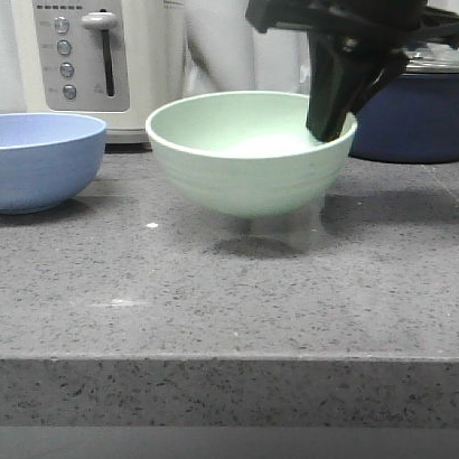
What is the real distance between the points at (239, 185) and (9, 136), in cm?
26.7
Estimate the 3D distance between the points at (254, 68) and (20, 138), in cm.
42.6
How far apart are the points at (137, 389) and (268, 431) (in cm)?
7.4
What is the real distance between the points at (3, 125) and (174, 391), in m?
0.331
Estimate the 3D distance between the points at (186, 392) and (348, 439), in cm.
9.3
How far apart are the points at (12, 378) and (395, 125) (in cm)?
41.4
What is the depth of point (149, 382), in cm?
24.8
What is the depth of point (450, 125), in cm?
53.6
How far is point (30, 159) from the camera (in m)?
0.363
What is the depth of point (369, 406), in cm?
25.3
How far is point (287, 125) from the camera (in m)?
0.413
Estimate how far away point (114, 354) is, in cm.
24.4
